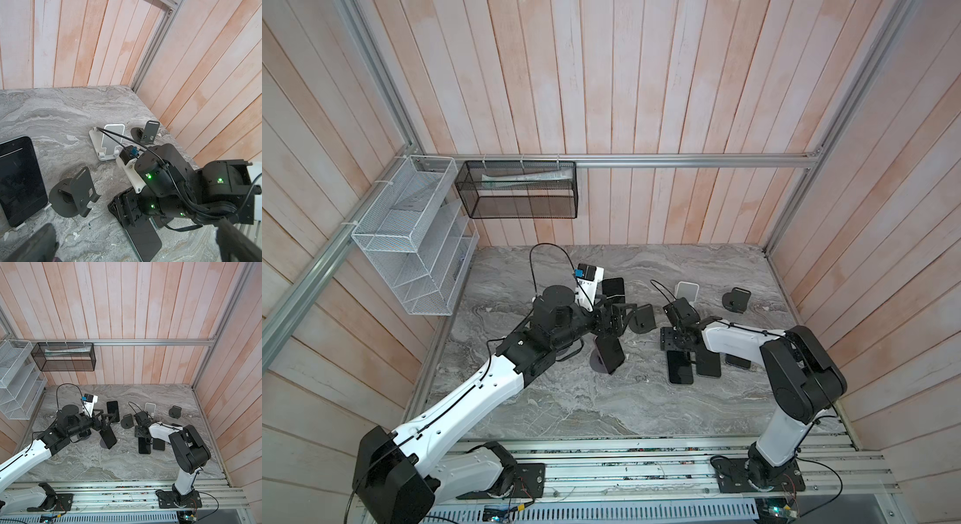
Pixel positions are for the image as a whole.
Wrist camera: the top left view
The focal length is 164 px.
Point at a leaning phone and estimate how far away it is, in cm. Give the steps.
Position in the image: (15, 179)
Edges: (0, 143), (27, 219)
Size in the image = sqrt((27 - 0)**2 + (219 - 143)**2) = 81 px
Physical size ~ 14.3 cm
Distance from the camera = focal length * physical size / size in the image = 164 * 14.3 / 81 = 29.0 cm
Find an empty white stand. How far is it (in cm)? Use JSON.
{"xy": [109, 142], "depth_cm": 46.7}
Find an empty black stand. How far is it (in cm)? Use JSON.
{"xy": [76, 193], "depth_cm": 32.1}
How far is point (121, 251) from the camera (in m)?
0.357
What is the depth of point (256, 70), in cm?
54.9
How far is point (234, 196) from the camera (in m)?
0.217
